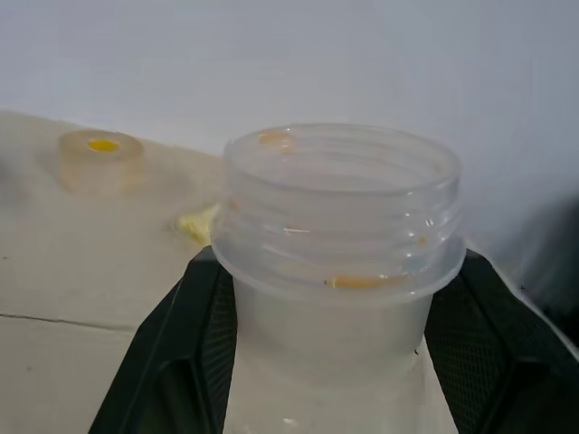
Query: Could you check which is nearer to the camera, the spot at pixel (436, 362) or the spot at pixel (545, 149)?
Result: spot at pixel (436, 362)
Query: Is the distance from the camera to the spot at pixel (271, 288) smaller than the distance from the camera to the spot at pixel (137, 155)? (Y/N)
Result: Y
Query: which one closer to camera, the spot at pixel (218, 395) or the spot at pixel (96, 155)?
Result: spot at pixel (218, 395)
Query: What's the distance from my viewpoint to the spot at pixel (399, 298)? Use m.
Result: 0.067
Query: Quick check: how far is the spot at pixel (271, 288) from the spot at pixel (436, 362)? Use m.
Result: 0.043
